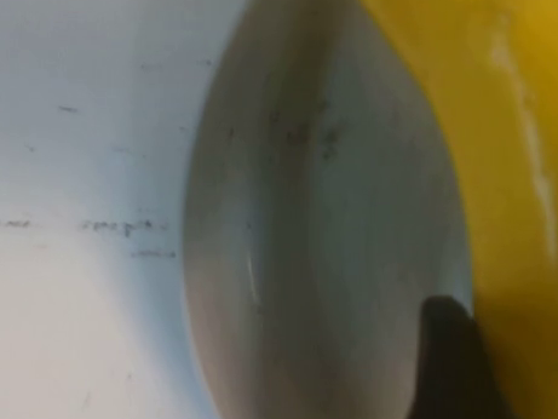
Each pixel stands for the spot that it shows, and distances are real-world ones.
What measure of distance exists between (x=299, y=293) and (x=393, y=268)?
0.080 feet

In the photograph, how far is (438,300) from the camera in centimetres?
11.6

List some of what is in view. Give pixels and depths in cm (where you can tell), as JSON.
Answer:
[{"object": "grey plate", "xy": [320, 279], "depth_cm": 18.1}, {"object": "held banana", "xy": [538, 156]}]

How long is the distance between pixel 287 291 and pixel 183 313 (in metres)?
0.03

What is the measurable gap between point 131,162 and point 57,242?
0.086 feet

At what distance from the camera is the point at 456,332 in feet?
0.33

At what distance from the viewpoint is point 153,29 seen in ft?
0.54

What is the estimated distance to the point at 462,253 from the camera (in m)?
0.18

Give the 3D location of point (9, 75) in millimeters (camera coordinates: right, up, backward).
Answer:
(-59, 30, -168)

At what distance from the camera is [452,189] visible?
17.4 centimetres

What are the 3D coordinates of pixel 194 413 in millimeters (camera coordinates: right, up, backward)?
(-21, -52, -187)

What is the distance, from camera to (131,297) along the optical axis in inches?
7.06

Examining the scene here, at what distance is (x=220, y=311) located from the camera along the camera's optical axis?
0.18 metres

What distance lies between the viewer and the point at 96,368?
185 mm

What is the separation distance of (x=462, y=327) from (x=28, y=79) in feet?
0.37
